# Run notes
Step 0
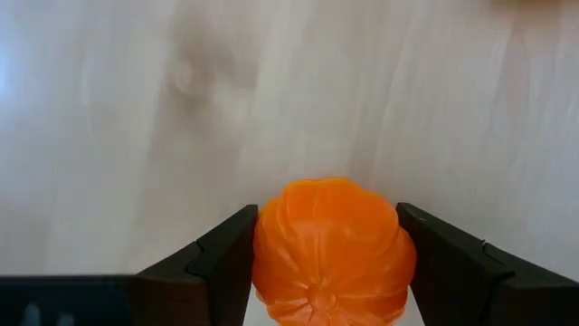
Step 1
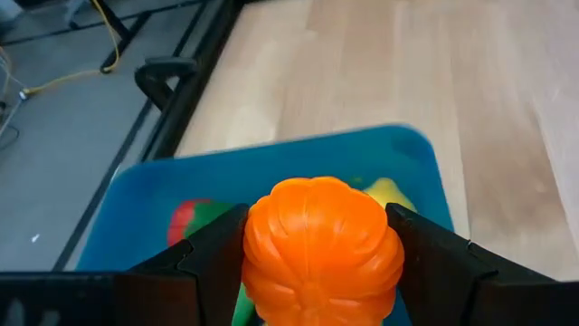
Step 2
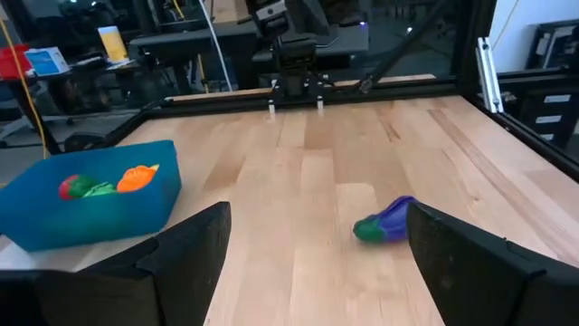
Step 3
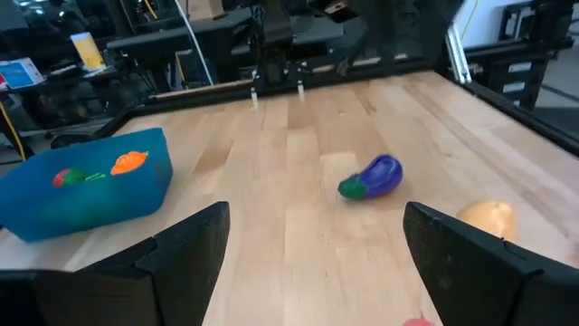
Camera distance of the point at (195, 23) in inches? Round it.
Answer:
39
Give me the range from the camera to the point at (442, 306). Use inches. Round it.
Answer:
3
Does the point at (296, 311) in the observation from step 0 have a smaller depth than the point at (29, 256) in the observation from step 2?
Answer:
Yes.
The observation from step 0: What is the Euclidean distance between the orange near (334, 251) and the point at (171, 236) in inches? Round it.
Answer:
3
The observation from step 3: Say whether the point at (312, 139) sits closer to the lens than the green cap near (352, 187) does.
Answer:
No.
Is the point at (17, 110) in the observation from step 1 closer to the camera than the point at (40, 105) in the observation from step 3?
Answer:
Yes.
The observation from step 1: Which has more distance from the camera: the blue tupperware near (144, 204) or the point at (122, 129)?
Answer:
point at (122, 129)
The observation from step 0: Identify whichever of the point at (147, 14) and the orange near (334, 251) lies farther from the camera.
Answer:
point at (147, 14)
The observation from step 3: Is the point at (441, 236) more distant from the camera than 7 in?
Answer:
No.
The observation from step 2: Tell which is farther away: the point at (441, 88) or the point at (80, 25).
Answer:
point at (80, 25)
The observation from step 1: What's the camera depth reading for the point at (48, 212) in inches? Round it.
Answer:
59
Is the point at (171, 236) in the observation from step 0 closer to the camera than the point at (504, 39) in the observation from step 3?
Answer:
Yes.
